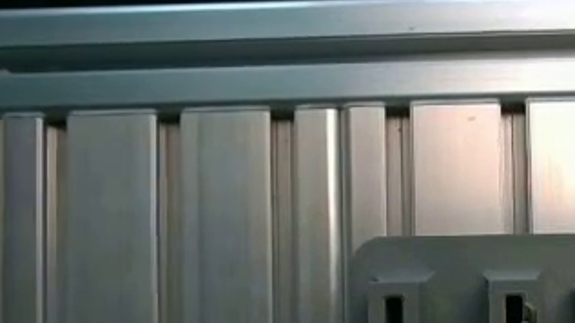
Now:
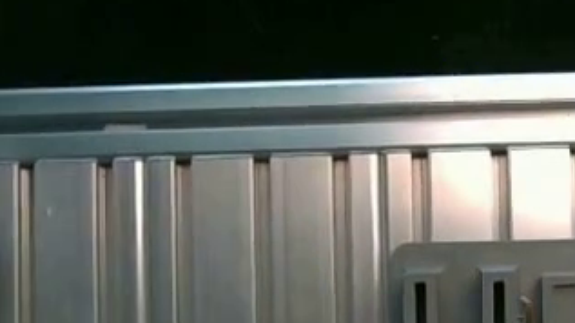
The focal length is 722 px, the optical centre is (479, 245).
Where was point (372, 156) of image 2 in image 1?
[329, 113]
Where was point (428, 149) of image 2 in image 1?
[411, 102]
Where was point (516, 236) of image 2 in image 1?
[537, 228]
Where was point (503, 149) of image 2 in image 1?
[519, 102]
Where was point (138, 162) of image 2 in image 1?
out of view
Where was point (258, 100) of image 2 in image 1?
[165, 32]
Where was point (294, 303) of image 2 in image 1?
out of view
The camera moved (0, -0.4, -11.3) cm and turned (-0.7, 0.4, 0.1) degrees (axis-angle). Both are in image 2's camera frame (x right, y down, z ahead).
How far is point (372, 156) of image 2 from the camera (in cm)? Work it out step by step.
Match in image 1: (329, 113)
Lens distortion: small
Without the rotation = (329, 113) rotated by (0.7, -0.4, -0.1) degrees = (323, 104)
Disparity in y = 104 - 156 = -52 px
Pixels from centre = 104 - 245 = -141 px
Depth = (focal length × move down - pixels from centre × move ahead) / disparity = (722 × (-0.4) - (-141) × (-11.3)) / (-52) = (-288.8 - 1593.3) / (-52) = -1882.1 / (-52) = 36.2 cm
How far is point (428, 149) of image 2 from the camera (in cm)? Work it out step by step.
Match in image 1: (411, 102)
Lens distortion: small
Without the rotation = (411, 102) rotated by (0.7, -0.4, -0.1) degrees = (405, 93)
Disparity in y = 93 - 149 = -56 px
Pixels from centre = 93 - 245 = -152 px
Depth = (focal length × move down - pixels from centre × move ahead) / disparity = (722 × (-0.4) - (-152) × (-11.3)) / (-56) = (-288.8 - 1717.6) / (-56) = -2006.4 / (-56) = 35.8 cm
